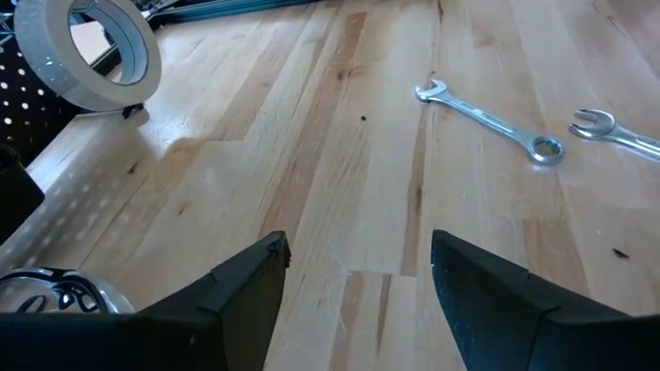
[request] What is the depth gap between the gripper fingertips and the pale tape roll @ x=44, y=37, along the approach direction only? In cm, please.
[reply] 19.1 cm more.
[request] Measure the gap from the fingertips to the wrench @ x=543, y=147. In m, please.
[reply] roughly 0.201 m
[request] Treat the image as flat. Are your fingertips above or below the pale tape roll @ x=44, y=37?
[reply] In the image, the fingertips are below the pale tape roll @ x=44, y=37.
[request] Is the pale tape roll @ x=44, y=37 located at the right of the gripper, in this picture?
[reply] no
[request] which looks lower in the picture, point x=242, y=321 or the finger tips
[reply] In the picture, point x=242, y=321 appears lower than the finger tips.
